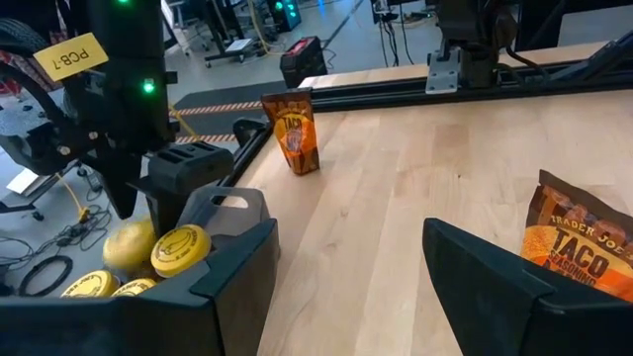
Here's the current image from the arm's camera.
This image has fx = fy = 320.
Would cropping away the left half of the photo leave the taco mix packet at (579, 232) in it?
yes
In a depth image where larger numbers mean farther from the camera, which would have the larger value, the brown-orange spice packet at (289, 105) or the taco mix packet at (579, 232)?
the brown-orange spice packet
After a left-right flip of the image, is the brown-orange spice packet at (289, 105) to the right or left of the taco mix packet at (579, 232)?
right
